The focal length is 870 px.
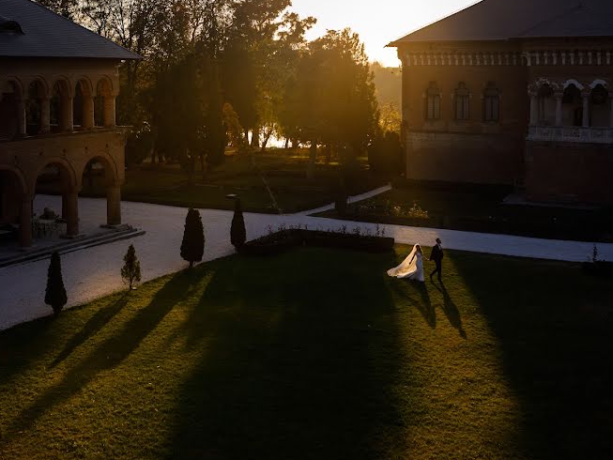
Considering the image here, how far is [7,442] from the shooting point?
17.4m

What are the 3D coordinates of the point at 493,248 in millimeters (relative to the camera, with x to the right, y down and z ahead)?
(7812, 765, 36766)

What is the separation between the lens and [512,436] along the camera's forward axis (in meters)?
18.1

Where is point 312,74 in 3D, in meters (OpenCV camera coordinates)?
(0.39, -10.83, 60.52)

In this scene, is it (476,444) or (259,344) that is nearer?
(476,444)

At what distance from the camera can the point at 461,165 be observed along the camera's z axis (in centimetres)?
5316

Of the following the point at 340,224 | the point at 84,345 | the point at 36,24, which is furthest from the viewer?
the point at 340,224

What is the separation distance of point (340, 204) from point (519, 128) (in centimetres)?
1377

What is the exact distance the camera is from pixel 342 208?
4439 centimetres

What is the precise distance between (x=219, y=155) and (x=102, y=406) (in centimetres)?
3602

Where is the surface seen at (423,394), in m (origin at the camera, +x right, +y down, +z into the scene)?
(2.70, 3.80, 20.20)

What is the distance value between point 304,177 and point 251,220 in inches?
669

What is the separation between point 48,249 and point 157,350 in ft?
44.8

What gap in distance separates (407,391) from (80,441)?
298 inches

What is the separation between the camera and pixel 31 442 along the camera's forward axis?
1741 centimetres

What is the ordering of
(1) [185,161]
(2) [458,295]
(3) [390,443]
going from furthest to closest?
(1) [185,161] > (2) [458,295] > (3) [390,443]

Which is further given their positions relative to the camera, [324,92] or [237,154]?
[237,154]

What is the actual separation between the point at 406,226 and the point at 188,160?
56.8 feet

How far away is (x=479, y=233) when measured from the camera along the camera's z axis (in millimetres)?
40052

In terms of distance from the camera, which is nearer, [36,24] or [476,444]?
[476,444]

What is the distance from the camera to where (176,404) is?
19.5m

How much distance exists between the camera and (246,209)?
150ft

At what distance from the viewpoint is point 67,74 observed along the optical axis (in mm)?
35542
